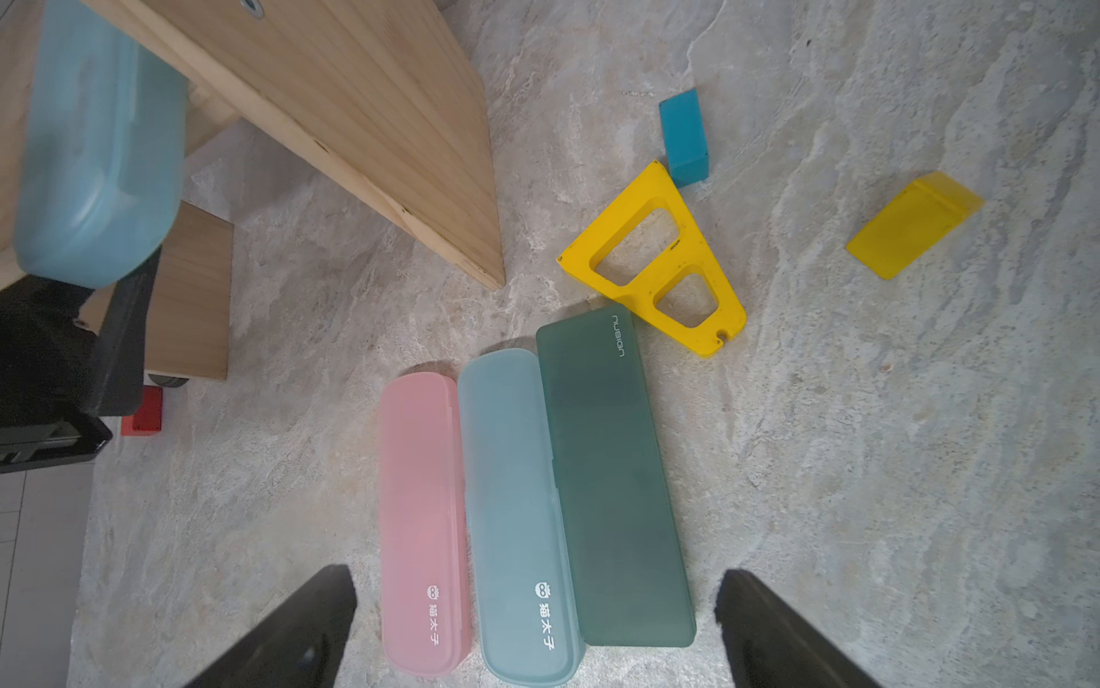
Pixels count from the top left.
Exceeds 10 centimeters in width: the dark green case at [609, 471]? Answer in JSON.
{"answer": false}
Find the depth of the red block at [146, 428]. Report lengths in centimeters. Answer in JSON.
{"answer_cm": 50}
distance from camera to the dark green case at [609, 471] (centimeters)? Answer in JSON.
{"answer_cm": 26}
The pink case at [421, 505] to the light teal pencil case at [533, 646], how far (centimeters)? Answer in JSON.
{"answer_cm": 13}
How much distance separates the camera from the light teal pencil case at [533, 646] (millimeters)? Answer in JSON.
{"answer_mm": 276}
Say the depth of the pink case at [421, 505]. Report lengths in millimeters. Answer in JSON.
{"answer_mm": 324}
